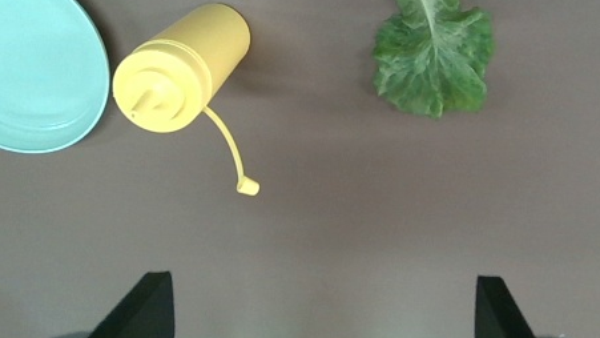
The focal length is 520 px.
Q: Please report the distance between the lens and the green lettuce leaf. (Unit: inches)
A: 19.1
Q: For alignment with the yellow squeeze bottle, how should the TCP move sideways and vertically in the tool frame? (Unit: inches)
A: left: 4.7, up: 2.0
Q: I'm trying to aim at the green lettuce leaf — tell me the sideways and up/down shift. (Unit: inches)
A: right: 3.1, up: 2.7
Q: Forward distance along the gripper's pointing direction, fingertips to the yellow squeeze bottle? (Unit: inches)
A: 7.3
